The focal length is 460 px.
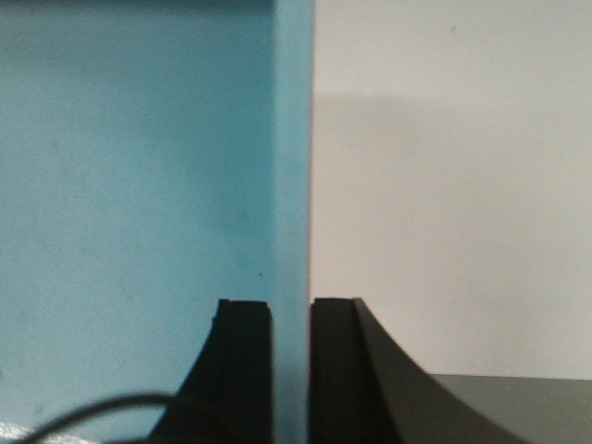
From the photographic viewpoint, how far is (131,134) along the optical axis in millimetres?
183

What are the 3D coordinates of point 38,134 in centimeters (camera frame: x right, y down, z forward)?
(-10.5, -3.6, 18.9)

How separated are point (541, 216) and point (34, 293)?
0.290 m

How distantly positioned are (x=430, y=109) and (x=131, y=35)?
18.8 centimetres

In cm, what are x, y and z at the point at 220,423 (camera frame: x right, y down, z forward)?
(-1.1, 3.0, 7.0)

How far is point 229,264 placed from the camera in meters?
0.198

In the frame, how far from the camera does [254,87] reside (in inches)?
7.51

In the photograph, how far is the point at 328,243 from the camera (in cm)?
31.5

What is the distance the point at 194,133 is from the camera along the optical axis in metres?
0.188

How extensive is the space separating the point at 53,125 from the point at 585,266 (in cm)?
31.8

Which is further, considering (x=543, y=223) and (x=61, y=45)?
(x=543, y=223)

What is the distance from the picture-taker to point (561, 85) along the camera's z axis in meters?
0.287

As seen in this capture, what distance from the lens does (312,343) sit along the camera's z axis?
9.5 cm

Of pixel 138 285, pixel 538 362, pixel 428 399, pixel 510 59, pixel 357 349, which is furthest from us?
pixel 538 362

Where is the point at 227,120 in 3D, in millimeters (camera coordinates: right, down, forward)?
(-28, -42, 191)

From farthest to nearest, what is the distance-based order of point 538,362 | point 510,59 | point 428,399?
1. point 538,362
2. point 510,59
3. point 428,399

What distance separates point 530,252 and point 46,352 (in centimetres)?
28.2

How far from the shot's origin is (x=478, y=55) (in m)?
0.288

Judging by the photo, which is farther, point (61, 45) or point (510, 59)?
point (510, 59)

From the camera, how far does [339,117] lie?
0.987ft

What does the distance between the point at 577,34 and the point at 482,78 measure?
60mm

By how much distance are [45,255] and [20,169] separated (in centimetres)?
3.8

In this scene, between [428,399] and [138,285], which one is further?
[138,285]
